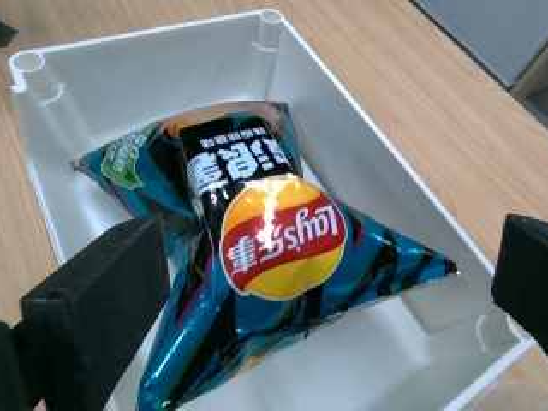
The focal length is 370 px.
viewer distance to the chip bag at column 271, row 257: 15.8 centimeters
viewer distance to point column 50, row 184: 25.7 centimeters
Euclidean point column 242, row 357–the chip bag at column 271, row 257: 4.8 centimeters
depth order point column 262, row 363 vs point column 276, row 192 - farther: point column 262, row 363
